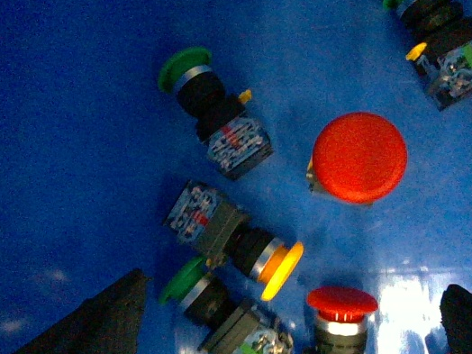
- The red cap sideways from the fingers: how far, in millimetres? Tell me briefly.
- 30 mm right.
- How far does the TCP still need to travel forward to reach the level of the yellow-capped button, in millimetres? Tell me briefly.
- About 67 mm.
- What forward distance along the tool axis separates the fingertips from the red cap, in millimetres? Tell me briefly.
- Something like 54 mm.
